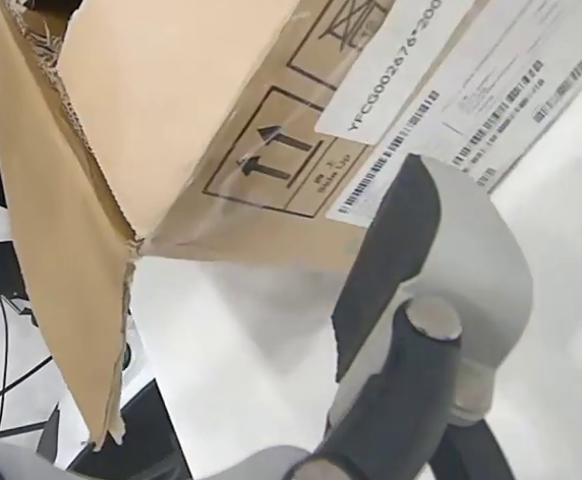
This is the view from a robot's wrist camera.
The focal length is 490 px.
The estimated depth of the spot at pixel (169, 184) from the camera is 128 millimeters.
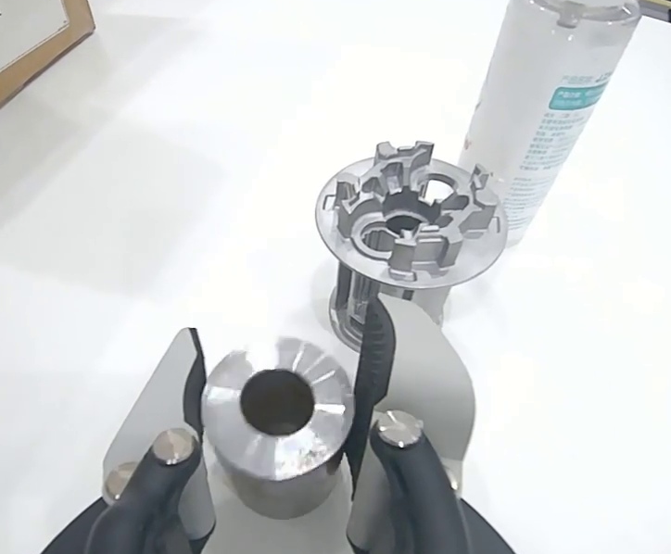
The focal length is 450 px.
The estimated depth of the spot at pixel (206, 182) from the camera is 224 millimeters.
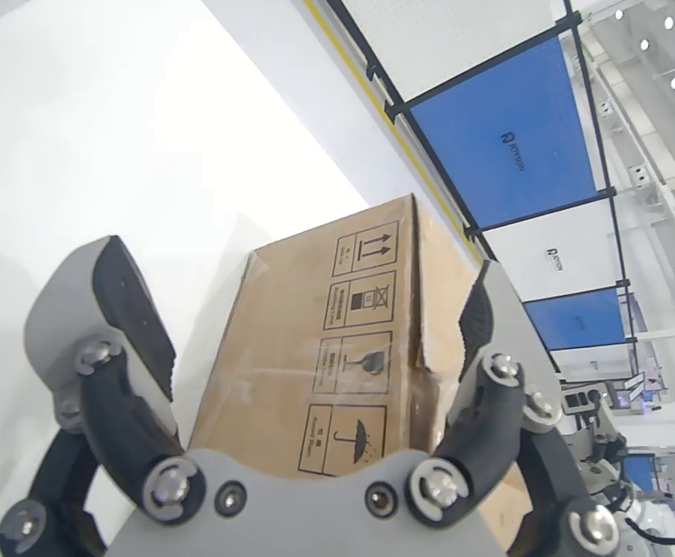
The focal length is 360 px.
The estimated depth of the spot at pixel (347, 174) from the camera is 1830 millimeters.
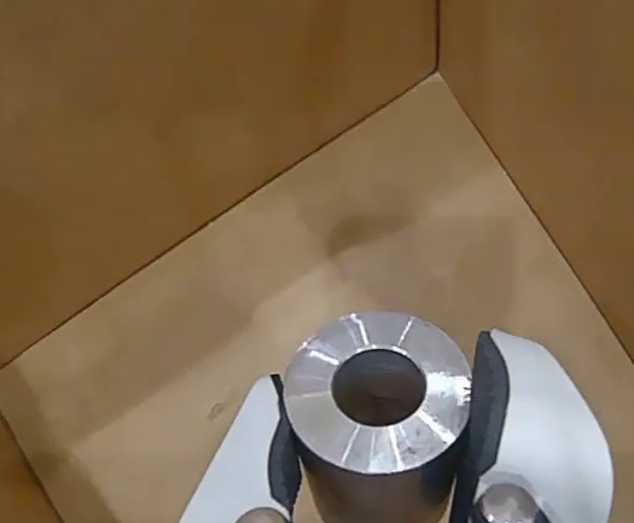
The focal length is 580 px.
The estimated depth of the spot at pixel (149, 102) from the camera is 167 millimeters.
